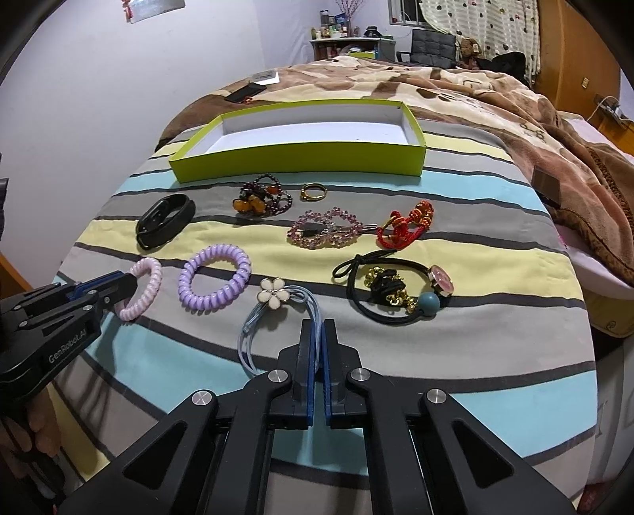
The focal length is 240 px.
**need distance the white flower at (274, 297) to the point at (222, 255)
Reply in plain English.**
It's about 6.2 centimeters.

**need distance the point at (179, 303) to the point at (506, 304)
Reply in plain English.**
It's about 21.2 centimeters.

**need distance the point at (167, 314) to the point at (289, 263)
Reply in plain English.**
It's about 9.1 centimeters.

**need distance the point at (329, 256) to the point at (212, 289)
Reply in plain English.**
It's about 7.9 centimeters.

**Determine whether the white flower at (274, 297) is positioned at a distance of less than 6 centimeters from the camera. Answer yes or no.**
no

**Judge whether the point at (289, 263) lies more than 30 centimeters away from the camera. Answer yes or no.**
no

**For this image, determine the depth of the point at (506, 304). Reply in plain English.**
Estimated at 11.6 centimeters.

